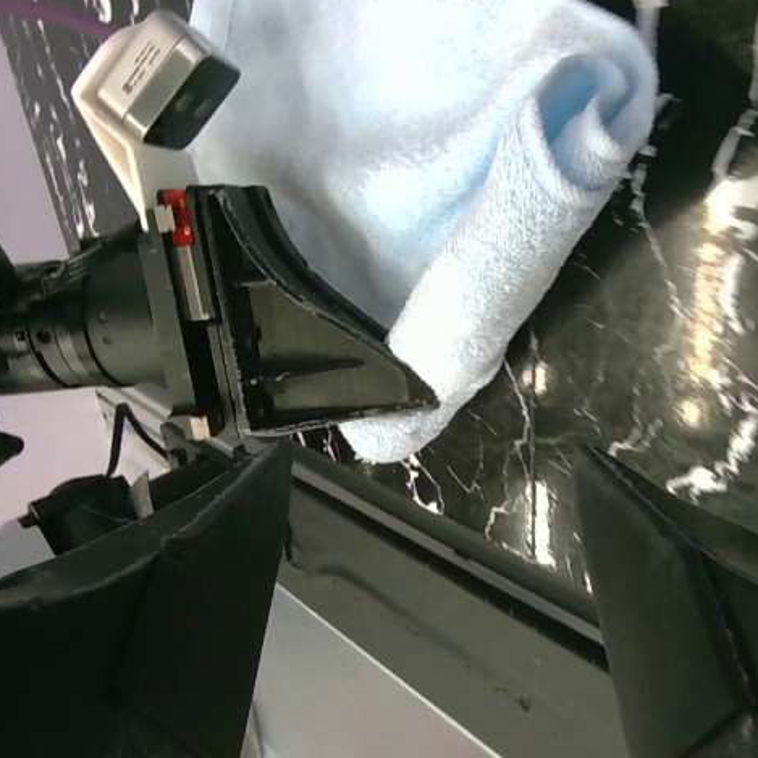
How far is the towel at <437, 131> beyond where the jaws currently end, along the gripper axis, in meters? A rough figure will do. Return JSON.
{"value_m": 0.14}
